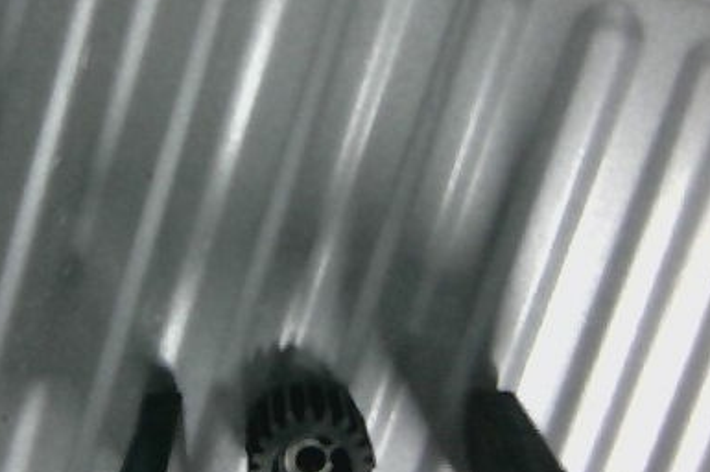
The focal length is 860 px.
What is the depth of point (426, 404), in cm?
15.4
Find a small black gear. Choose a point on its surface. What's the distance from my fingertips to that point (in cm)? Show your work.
Where the fingertips would meet: at (326, 439), depth ≈ 16.0 cm
Small black gear: at (310, 454), depth ≈ 14.5 cm
Forward = object depth - fingertip depth = 14.5 - 16.0 = -1.5 cm
Right of the fingertips ≈ -0.4 cm
Down from the fingertips ≈ -0.3 cm
Total distance = sqrt(forward^2 + right^2 + down^2) = sqrt((-1.5)^2 + (-0.4)^2 + (-0.3)^2) = 1.6 cm
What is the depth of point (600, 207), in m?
0.150
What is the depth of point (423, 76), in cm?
14.6
